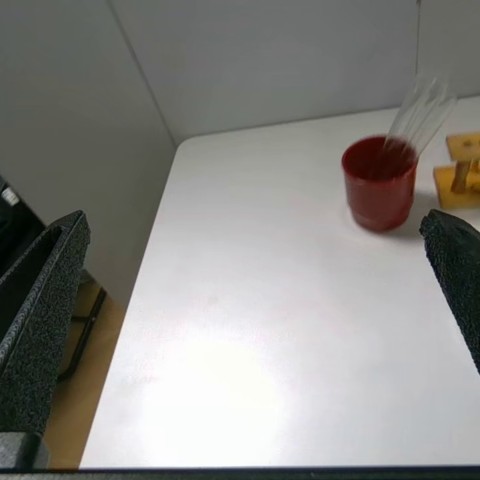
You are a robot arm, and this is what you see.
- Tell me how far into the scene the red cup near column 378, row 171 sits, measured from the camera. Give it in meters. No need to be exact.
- 0.52 meters
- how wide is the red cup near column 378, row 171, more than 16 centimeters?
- nope
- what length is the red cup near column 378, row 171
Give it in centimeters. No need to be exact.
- 11 centimeters
